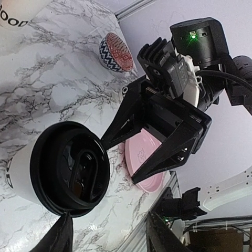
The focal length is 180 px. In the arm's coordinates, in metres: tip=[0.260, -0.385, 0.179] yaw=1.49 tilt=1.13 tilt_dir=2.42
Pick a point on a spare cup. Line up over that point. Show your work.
Spare cup: pixel (16, 12)
Where the gripper would land: (51, 213)
Error right in the image ≈ -0.073 m
Error up in the image ≈ 0.267 m
Image right, in the arm's axes = (cos(yaw), sin(yaw)) = (cos(1.49), sin(1.49)) = (0.081, 0.997)
Image up, in the arm's axes = (-sin(yaw), cos(yaw)) = (-0.997, 0.081)
Move = error right * image right + error up * image up = -0.073 * (0.081, 0.997) + 0.267 * (-0.997, 0.081) = (-0.272, -0.051) m
Goal = tip + move = (0.260, -0.385) + (-0.272, -0.051) = (-0.012, -0.436) m
Distance to move = sqrt((-0.272)^2 + (-0.051)^2) = 0.277 m
Lined up to begin with (within 0.02 m)? 0.277 >= 0.02, so no
